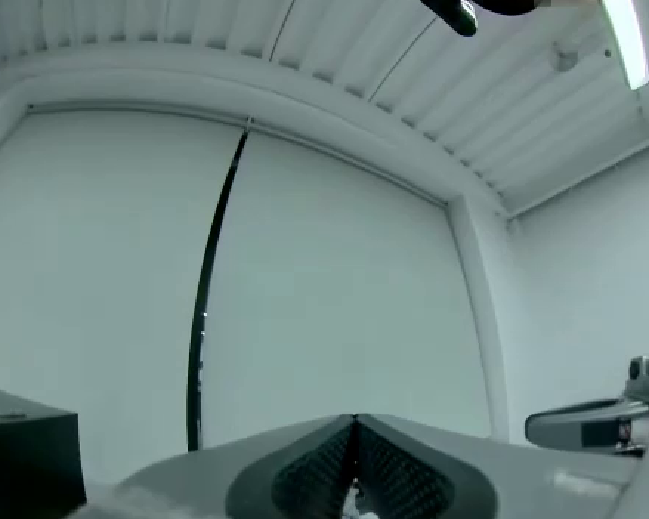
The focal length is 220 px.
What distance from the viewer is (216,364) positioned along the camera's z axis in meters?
0.789

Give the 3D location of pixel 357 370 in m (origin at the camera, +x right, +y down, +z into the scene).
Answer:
(0.151, 0.529, 0.969)

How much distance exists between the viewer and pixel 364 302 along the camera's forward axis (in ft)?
3.772

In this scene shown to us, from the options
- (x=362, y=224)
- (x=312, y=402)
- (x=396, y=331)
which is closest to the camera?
(x=312, y=402)

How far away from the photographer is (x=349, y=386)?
0.921 metres

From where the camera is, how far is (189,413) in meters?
0.649

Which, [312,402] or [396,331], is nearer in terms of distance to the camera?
[312,402]

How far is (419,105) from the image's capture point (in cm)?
148.7

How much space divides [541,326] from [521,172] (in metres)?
1.615

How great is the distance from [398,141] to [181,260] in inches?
62.26

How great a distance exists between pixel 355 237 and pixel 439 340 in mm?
842

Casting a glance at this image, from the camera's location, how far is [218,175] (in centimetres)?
112.6

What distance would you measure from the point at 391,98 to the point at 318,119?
1.954ft

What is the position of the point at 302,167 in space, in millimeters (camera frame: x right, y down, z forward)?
(-144, -581, 1403)

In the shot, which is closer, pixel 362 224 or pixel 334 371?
pixel 334 371

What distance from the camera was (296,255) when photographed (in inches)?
44.33

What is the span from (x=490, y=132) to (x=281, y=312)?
7.132 ft

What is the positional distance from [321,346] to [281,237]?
1.886 ft

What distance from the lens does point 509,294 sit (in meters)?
1.491

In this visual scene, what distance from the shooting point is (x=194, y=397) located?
0.700 metres

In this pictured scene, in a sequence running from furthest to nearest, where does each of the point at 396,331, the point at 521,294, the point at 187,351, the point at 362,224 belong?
the point at 521,294 → the point at 362,224 → the point at 396,331 → the point at 187,351

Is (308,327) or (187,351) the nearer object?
(187,351)

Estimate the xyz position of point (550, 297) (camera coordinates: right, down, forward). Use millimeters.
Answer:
(2250, 287, 1567)
